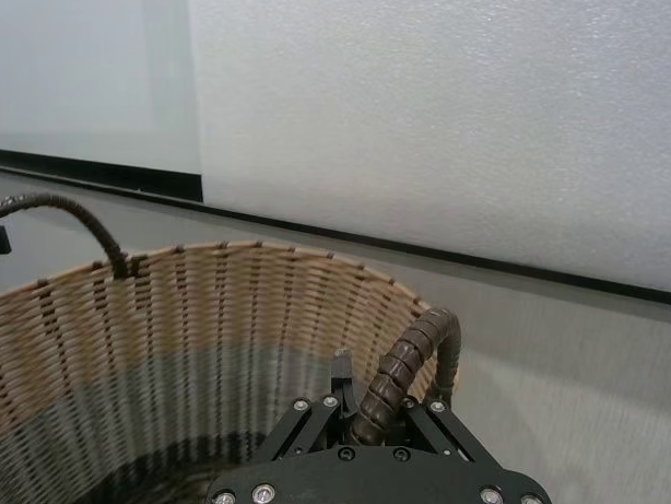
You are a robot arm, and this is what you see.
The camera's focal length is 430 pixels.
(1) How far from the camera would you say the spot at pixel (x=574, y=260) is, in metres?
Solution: 0.414
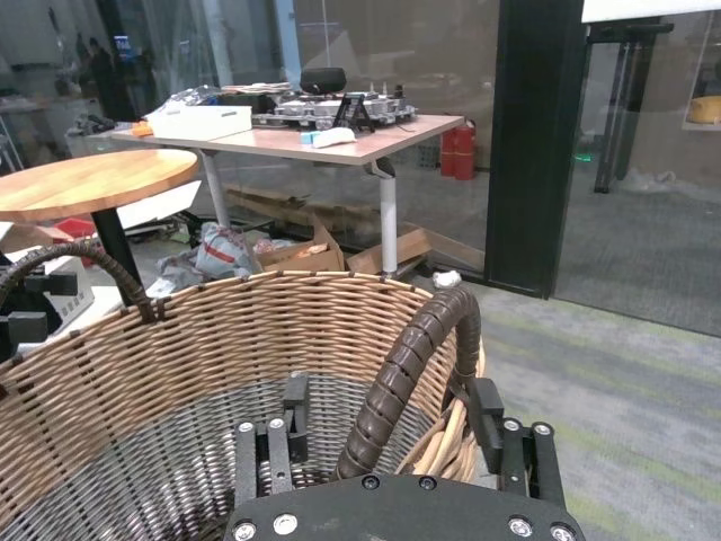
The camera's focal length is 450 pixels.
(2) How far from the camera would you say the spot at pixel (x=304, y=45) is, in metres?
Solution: 2.102
